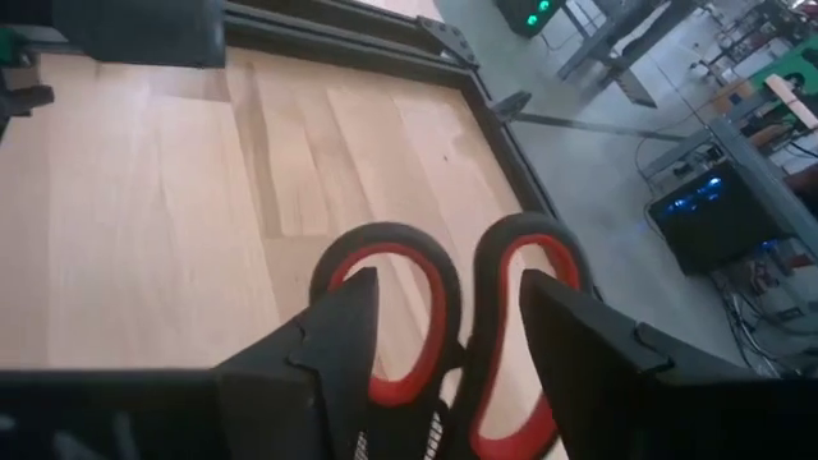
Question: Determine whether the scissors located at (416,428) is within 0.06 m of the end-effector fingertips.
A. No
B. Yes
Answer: B.

